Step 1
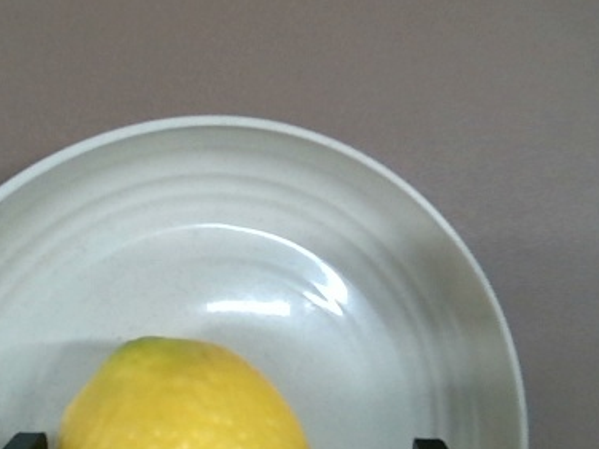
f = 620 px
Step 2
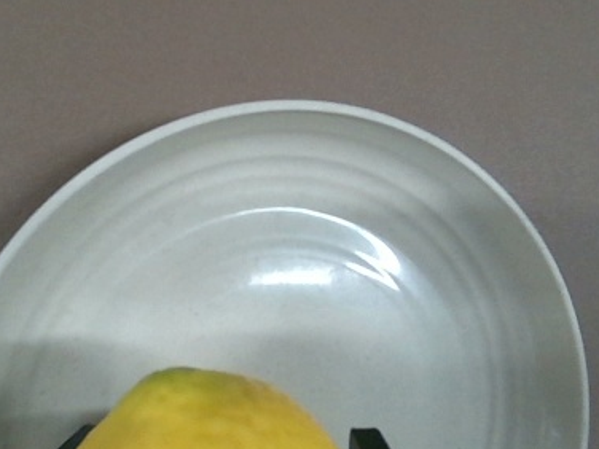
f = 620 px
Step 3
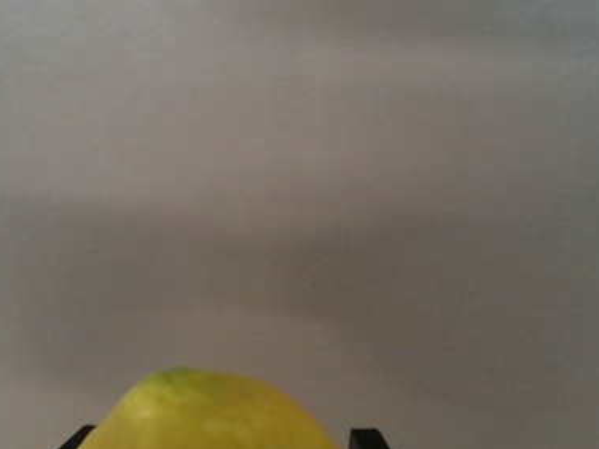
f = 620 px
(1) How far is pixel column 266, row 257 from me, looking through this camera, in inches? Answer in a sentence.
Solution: The depth is 9.3 inches.
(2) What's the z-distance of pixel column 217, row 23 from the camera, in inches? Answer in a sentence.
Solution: It's about 8.0 inches away.
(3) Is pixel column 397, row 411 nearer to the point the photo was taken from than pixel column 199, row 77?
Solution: no
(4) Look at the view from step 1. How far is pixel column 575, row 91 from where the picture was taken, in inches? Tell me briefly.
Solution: Close to 10.4 inches.
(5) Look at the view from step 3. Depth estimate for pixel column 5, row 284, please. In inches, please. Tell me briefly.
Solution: 9.3 inches, roughly.
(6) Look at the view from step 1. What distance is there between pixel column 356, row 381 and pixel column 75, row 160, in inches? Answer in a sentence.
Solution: I'd say 4.5 inches.
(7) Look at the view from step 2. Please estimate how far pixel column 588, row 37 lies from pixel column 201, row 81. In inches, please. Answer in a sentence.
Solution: That's roughly 6.0 inches.
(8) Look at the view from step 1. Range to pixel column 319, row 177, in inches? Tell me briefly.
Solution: Approximately 7.7 inches.
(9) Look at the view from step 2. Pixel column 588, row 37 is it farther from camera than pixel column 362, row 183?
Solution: yes
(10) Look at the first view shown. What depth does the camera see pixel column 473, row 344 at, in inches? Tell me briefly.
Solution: Somewhere near 8.2 inches.
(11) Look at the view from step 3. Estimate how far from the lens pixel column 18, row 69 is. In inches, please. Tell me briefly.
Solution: About 8.1 inches.
